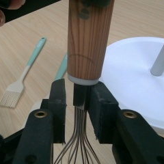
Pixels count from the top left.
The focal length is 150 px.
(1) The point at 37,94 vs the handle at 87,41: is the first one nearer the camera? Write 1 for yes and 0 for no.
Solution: 0
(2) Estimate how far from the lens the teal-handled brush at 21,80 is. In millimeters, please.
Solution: Approx. 271mm.
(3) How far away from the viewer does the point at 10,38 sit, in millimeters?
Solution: Approx. 373mm.
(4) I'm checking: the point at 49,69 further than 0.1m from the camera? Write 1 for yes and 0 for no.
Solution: 1
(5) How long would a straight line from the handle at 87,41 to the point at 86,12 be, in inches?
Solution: Approx. 0.5in.
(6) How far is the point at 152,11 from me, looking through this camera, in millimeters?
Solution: Approx. 436mm.
